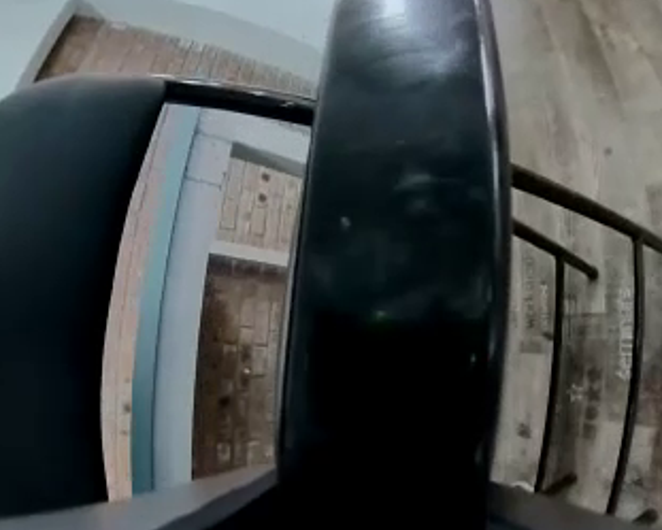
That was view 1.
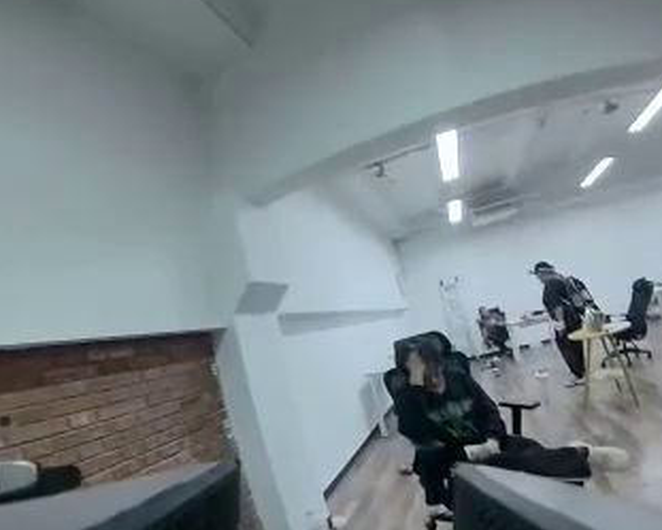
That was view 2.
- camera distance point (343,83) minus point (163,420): 40.6 cm
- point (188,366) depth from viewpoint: 151.8 cm
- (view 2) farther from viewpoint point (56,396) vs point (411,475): point (411,475)
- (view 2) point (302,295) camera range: 267.3 cm
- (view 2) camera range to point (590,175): 451.2 cm
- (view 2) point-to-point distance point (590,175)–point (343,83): 517.9 cm
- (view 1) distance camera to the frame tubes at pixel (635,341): 43.9 cm
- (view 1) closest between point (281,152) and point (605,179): point (281,152)
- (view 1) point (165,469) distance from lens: 33.2 cm
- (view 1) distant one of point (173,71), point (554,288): point (173,71)
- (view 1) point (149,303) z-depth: 36.4 cm
